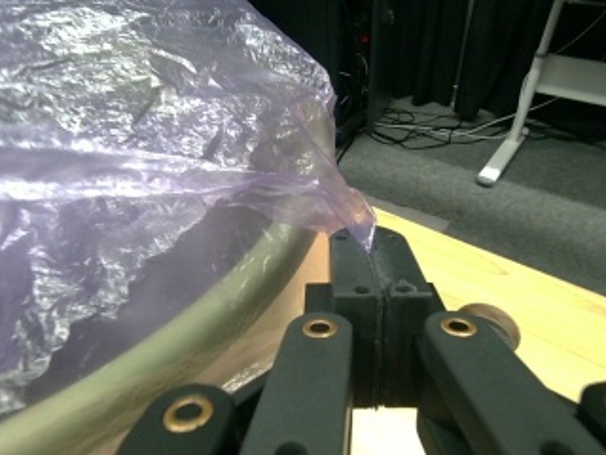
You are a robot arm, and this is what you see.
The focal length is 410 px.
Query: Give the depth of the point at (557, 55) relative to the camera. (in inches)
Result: Roughly 59.6 inches.
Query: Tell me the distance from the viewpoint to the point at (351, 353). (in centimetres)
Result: Roughly 6.3 centimetres.
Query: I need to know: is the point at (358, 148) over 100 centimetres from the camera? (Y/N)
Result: Y.
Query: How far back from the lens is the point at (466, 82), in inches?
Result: Roughly 71.8 inches.
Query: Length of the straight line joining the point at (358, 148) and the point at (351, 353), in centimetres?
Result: Roughly 174.2 centimetres.
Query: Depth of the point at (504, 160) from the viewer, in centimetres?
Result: Roughly 158.2 centimetres.
